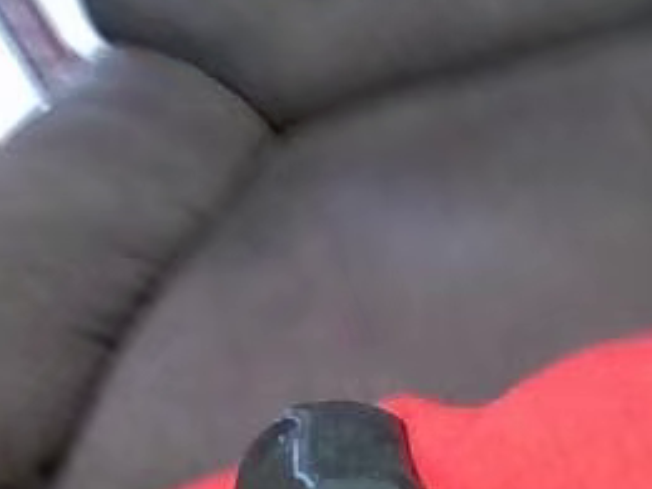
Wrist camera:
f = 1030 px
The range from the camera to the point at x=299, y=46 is 104 cm.
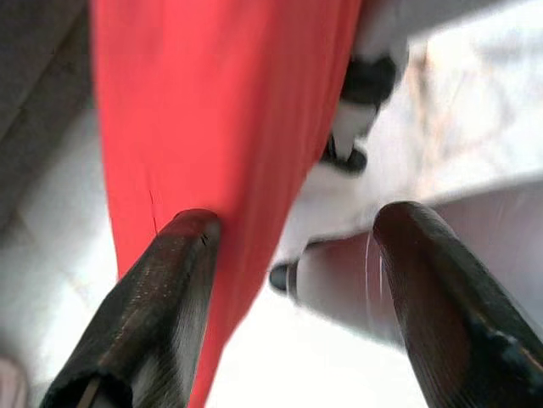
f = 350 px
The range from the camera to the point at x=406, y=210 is 9 cm.
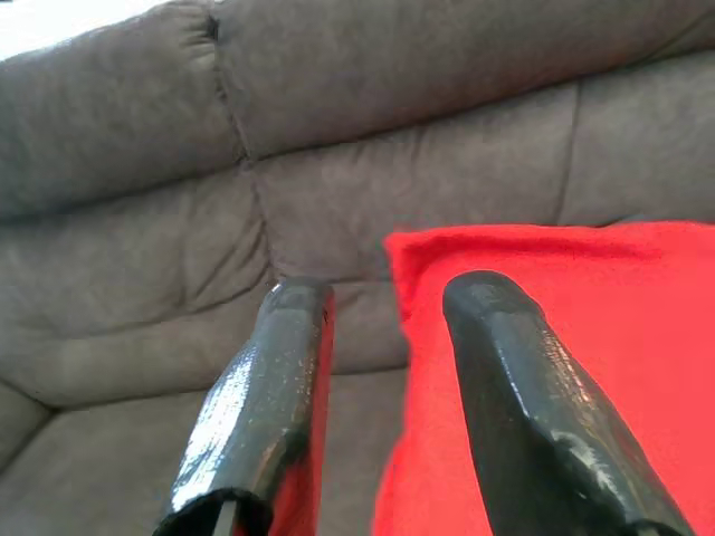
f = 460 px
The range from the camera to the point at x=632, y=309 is 43 cm.
